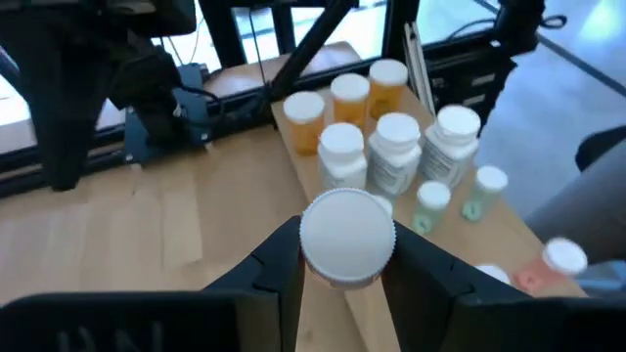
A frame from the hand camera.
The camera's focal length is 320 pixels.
**how far away is the bottle seen at (348, 238) from the camera in this shot**
~8.6 centimetres

**What's the 3D distance the bottle seen at (348, 238) to the surface at (24, 41)?**
~14.8 centimetres

**How long would a straight line from the surface at (195, 141) to the surface at (354, 183) be?**
~26.2 centimetres

